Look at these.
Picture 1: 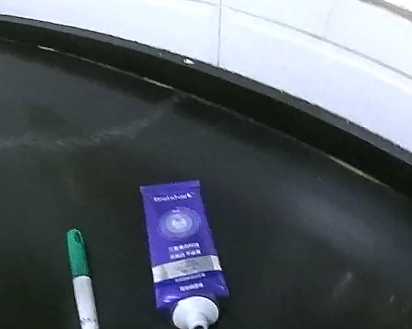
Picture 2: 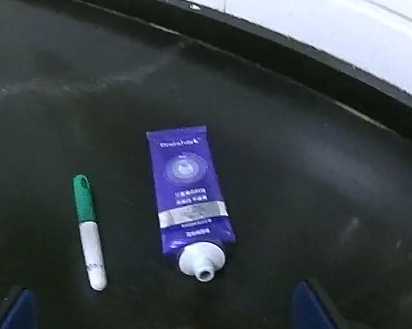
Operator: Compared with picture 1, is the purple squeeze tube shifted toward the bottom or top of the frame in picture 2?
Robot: top
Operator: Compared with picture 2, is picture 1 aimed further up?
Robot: yes
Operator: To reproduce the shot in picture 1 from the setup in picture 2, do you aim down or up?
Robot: up
